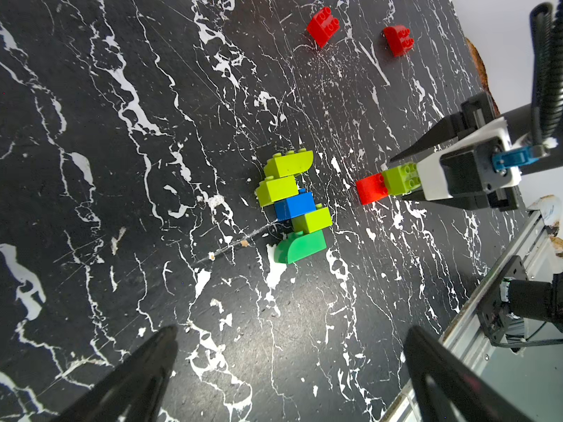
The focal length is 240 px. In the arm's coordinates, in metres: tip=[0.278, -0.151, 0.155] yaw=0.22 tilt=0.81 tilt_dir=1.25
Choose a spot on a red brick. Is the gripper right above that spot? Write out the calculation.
Red brick: pixel (369, 187)
Spot straight below the gripper: (219, 295)
Error right in the image ≈ 0.177 m
Error up in the image ≈ 0.114 m
Image right, in the arm's axes = (cos(yaw), sin(yaw)) = (cos(0.22), sin(0.22)) = (0.976, 0.218)
Image up, in the arm's axes = (-sin(yaw), cos(yaw)) = (-0.218, 0.976)
Move = error right × image right + error up × image up = 0.177 × (0.976, 0.218) + 0.114 × (-0.218, 0.976) = (0.148, 0.150) m
New position = tip + move = (0.278, -0.151) + (0.148, 0.150) = (0.426, -0.001) m
Distance to move = √(0.148² + 0.150²) = 0.211 m
Lined up (within 0.02 m)? 0.211 ≥ 0.02, so no
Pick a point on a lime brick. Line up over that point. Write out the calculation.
Lime brick: pixel (400, 178)
Spot straight below the gripper: (219, 295)
Error right in the image ≈ 0.188 m
Error up in the image ≈ 0.116 m
Image right, in the arm's axes = (cos(yaw), sin(yaw)) = (cos(0.22), sin(0.22)) = (0.976, 0.218)
Image up, in the arm's axes = (-sin(yaw), cos(yaw)) = (-0.218, 0.976)
Move = error right × image right + error up × image up = 0.188 × (0.976, 0.218) + 0.116 × (-0.218, 0.976) = (0.158, 0.154) m
New position = tip + move = (0.278, -0.151) + (0.158, 0.154) = (0.436, 0.003) m
Distance to move = √(0.158² + 0.154²) = 0.221 m
Lined up before moving (within 0.02 m)? 0.221 ≥ 0.02, so no
